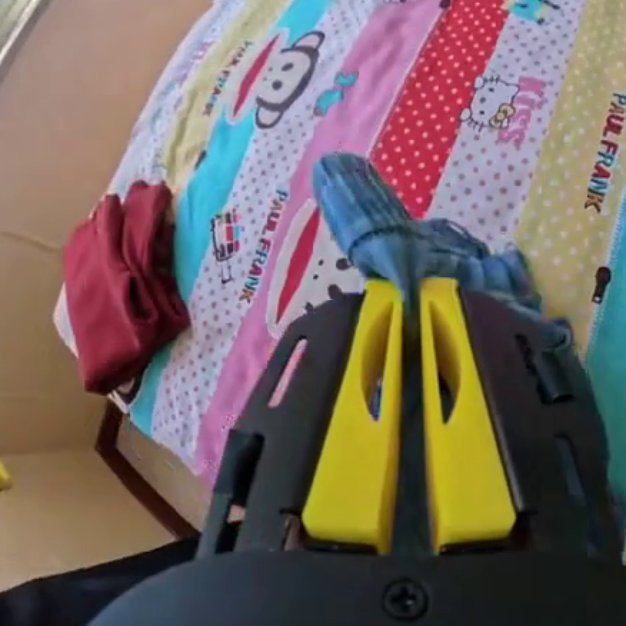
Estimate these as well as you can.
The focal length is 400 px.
Need to know how much deeper pixel 343,109 is than pixel 522,485. (Unit: millimetres) Roughly is fine.
Answer: 476 millimeters
Measure how far pixel 522,485 and pixel 56,426 are from each other. (Unit: millimetres) Roughly is fine.
Answer: 1798 millimeters
I'm wondering how far pixel 566,17 is from pixel 615,382. (Unit: millimetres) Roughly is fine.
Answer: 496 millimeters
Is pixel 613,227 less than 800 millimeters out from the lens? Answer yes or no.
Answer: yes
